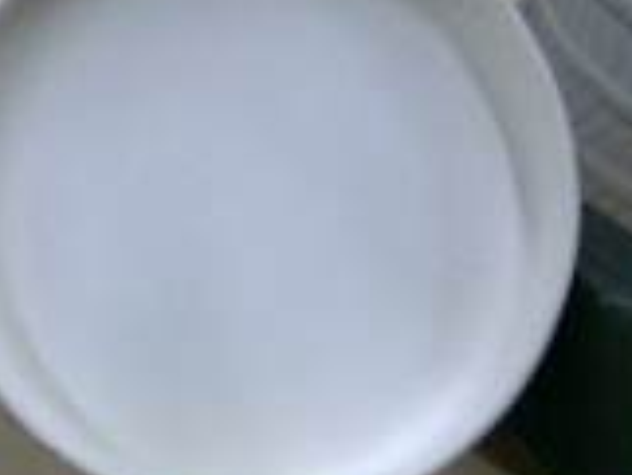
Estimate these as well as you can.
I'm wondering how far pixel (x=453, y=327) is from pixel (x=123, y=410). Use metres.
About 0.032 m apart.
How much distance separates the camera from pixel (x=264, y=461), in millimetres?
80 mm from the camera.
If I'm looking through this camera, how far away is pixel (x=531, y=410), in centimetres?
9.7 cm.
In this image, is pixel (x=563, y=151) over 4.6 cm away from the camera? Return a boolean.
true
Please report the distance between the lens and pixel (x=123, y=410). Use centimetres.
Close to 7.8 cm.
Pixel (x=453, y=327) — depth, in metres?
About 0.085 m.
